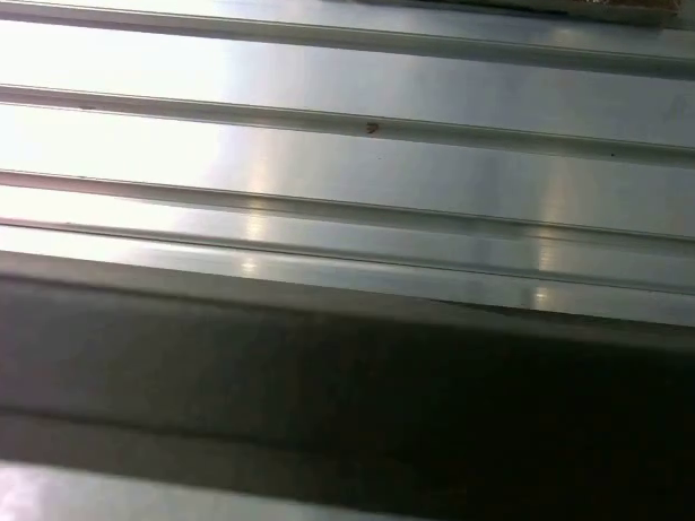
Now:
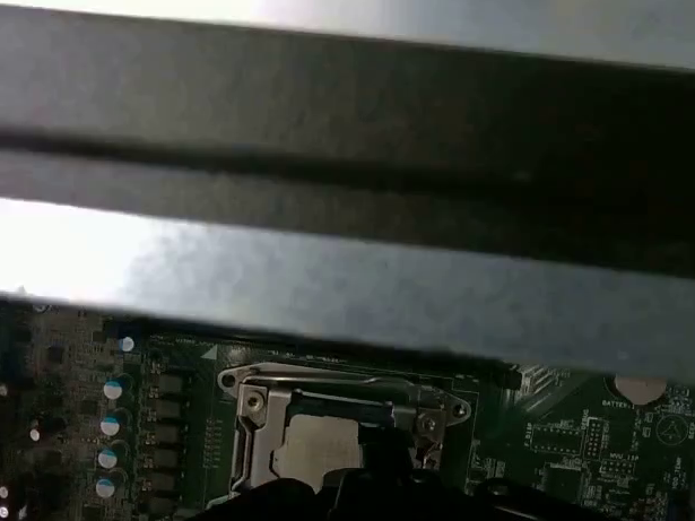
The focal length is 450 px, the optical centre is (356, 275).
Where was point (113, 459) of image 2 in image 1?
out of view
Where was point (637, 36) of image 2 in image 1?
[666, 120]
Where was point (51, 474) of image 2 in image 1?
out of view
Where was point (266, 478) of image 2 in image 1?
out of view
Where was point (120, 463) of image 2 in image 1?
out of view
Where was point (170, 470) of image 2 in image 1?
out of view
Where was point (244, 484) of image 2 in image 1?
out of view
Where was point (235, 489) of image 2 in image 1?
out of view
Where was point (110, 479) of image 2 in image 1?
out of view
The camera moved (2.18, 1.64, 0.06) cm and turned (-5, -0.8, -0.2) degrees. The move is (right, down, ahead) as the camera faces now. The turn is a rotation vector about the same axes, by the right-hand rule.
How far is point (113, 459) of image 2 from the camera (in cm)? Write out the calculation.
Same point in image 1: out of view, so can't triangulate
Depth by eye ≈ 18.1 cm
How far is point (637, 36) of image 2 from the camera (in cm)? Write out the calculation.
Same point in image 1: (666, 120)
Lens distortion: small
Corrected for the turn = (666, 120) rotated by (5, 0.8, 0.2) degrees = (687, 74)
Shift in x = 687 - 637 = 50 px
Pixels from centre = 687 - 356 = 331 px
Depth = (focal length · move right - pixels from centre · move ahead) / shift = (450 · 2.18 - 331 · 0.06) / 50 = (981 - 19.86) / 50 = 961.14 / 50 = 19.2 cm
